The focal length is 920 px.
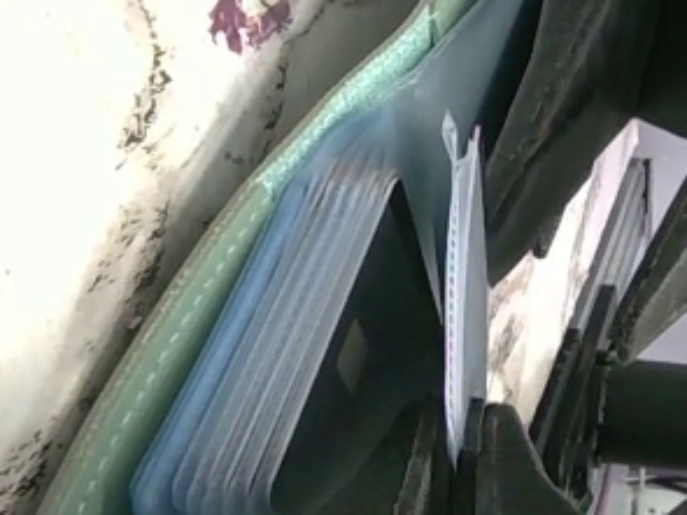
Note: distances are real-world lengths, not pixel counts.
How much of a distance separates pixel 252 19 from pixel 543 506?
0.299 feet

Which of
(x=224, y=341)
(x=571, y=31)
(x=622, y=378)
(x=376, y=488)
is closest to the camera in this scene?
(x=376, y=488)

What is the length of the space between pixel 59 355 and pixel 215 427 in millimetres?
20

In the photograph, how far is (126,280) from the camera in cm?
12.4

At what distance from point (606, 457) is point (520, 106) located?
37.3 cm

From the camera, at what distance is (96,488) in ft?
0.37

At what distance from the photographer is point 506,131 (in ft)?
0.56

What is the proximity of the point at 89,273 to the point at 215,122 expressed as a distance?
34mm

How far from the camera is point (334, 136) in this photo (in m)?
0.15

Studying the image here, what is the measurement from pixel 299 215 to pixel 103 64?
3.4cm

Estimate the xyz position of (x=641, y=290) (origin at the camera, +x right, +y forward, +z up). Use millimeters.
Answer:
(53, 158, -6)

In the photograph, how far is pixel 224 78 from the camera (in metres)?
0.14

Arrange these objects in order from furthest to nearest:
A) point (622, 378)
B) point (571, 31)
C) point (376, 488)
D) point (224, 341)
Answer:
point (622, 378) > point (571, 31) > point (224, 341) > point (376, 488)

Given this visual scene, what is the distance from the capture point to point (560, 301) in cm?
43.2

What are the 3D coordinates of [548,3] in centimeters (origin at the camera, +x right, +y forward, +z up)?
(3.9, 17.4, 4.9)

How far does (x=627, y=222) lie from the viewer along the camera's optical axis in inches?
26.76

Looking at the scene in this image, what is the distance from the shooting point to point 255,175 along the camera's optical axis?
14.0 cm

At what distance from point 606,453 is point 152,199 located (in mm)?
418

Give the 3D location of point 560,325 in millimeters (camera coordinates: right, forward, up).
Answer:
(106, 438, -33)

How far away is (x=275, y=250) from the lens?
13.4 cm

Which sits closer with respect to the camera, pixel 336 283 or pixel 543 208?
pixel 336 283

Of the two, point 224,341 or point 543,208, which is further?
point 543,208

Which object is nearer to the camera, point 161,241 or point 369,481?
point 369,481
